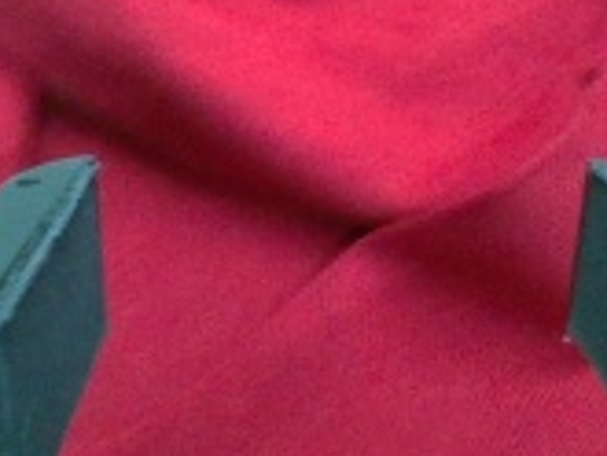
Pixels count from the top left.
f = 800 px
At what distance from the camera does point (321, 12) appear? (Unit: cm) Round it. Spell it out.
twenty centimetres
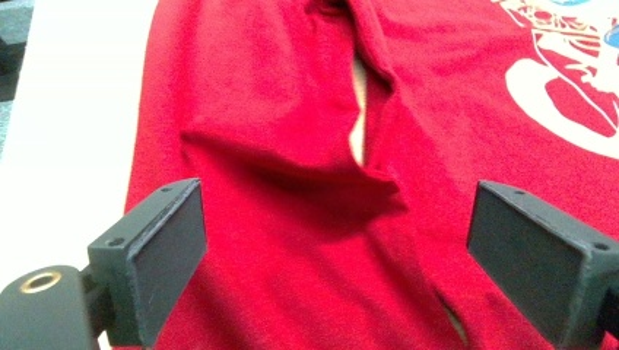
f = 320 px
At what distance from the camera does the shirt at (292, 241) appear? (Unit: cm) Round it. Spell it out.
fourteen centimetres
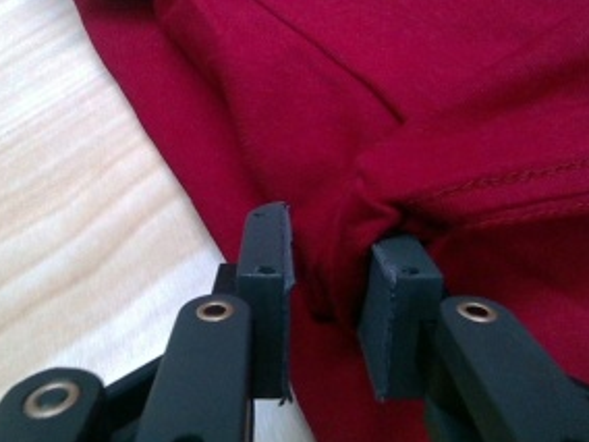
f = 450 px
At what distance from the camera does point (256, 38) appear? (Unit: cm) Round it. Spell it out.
sixteen centimetres
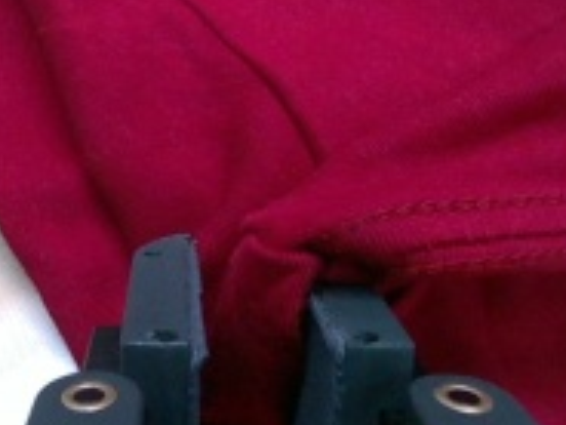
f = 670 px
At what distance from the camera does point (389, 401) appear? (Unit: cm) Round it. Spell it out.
eight centimetres
